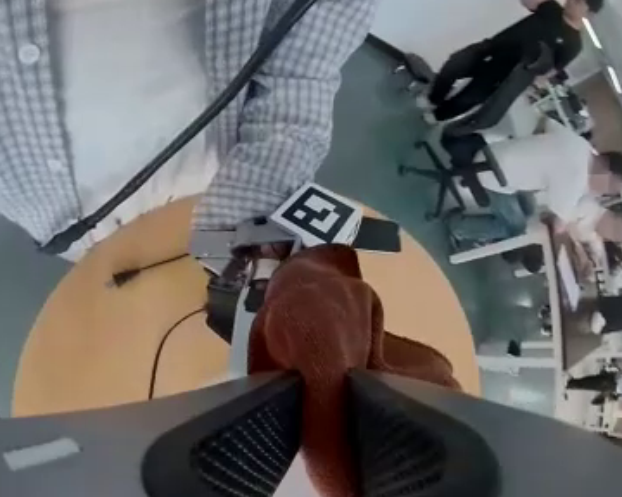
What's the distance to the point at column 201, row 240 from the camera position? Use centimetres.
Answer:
26.6
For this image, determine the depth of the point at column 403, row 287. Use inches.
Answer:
22.4
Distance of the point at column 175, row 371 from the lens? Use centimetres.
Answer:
35.5
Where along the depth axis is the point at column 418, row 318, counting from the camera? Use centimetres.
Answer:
56.9
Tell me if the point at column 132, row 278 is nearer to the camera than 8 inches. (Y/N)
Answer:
N
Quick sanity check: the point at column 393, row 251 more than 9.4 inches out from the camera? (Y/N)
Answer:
Y
